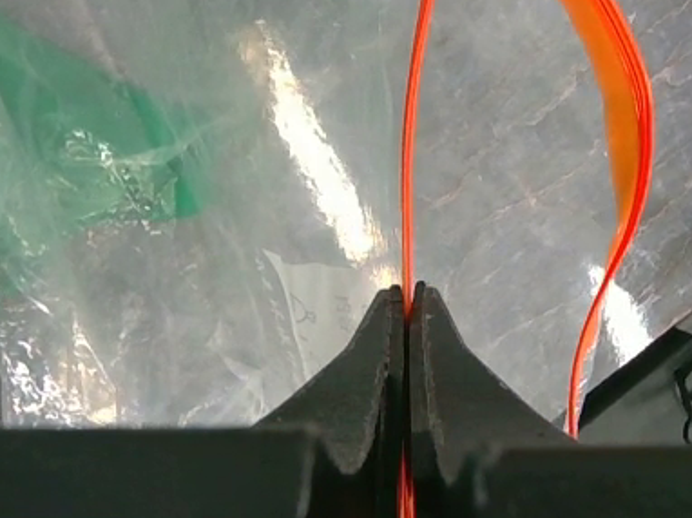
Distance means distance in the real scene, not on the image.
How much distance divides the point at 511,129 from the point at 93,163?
0.198 m

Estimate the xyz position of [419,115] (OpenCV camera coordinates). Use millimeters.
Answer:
(35, -69, 336)

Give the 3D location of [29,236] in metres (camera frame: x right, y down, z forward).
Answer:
(-0.127, -0.010, 0.299)

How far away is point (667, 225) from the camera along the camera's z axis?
415 mm

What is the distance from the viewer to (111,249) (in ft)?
1.033

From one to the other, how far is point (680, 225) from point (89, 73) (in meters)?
0.338

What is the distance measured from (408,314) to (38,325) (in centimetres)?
22.6

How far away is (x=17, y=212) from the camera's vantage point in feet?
0.966

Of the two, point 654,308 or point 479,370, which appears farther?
point 654,308

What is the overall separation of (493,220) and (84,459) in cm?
34.6

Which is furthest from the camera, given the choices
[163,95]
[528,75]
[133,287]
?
[528,75]

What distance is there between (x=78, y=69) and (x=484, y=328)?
0.237m

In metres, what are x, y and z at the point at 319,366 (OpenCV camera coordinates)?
(-0.013, 0.054, 0.367)

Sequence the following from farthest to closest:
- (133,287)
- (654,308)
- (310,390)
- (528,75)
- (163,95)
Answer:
1. (654,308)
2. (528,75)
3. (133,287)
4. (163,95)
5. (310,390)

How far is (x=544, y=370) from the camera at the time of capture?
413 mm

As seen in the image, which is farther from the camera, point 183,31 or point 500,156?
point 500,156

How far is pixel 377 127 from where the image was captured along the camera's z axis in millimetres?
331

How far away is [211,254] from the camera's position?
32.5 centimetres

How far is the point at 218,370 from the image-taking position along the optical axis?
13.72 inches

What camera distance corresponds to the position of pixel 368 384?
97 millimetres

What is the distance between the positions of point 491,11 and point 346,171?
105 millimetres

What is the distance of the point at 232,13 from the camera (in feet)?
0.964

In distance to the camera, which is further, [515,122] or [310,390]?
[515,122]
